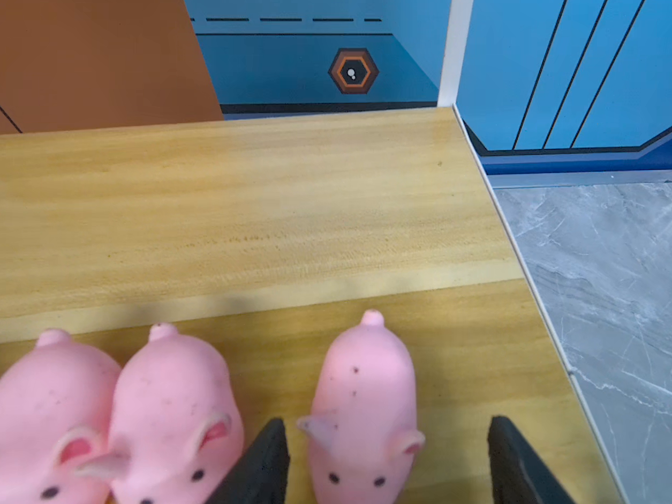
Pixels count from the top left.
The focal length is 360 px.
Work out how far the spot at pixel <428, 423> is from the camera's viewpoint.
Approx. 119mm
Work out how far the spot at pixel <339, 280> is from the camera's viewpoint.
Approx. 150mm
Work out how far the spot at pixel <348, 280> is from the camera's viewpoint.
Approx. 150mm
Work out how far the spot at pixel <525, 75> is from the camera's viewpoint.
Approx. 334mm
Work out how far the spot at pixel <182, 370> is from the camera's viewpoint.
Approx. 110mm
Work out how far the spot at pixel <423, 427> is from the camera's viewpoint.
Approx. 118mm
